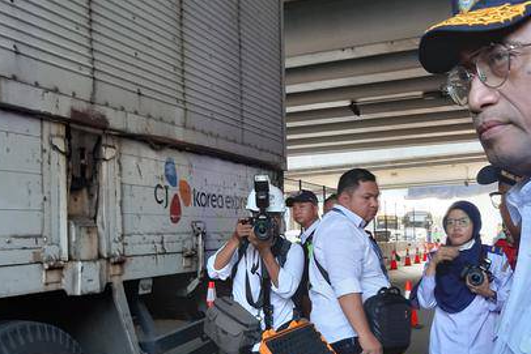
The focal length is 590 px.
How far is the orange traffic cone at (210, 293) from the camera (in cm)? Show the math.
Opposite edges: (212, 280), (209, 307)
Actual size ≈ 20.1 cm
Apparent size = √((212 - 209)² + (307 - 280)²) = 27 px
Depth = focal length · actual size / apparent size = 590 · 20.1 / 27 = 439.2 cm
